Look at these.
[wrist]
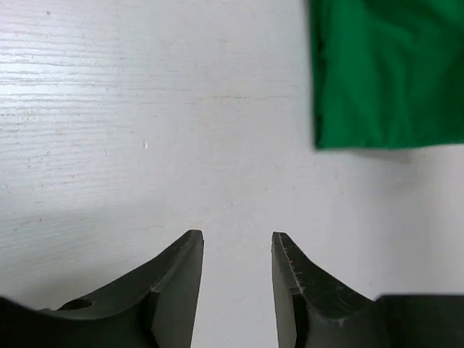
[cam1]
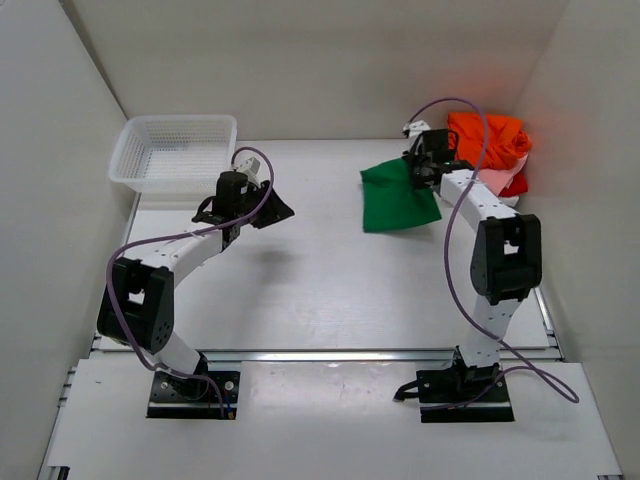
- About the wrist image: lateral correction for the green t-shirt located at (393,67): right
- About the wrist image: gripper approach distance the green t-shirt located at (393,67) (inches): 10.6
